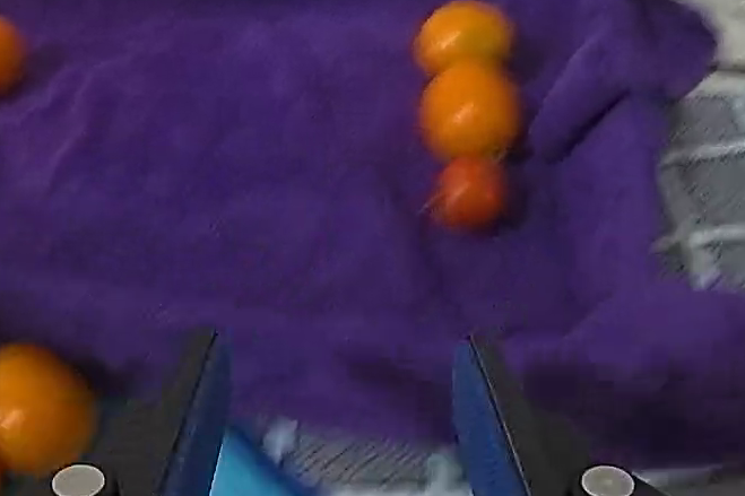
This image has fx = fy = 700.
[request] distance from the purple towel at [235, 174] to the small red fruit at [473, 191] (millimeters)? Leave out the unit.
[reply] 85
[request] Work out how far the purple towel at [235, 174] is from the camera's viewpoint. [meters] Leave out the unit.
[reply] 0.243
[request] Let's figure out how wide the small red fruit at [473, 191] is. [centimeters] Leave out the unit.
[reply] 2.2
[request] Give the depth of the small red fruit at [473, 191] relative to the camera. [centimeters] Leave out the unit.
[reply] 20.3
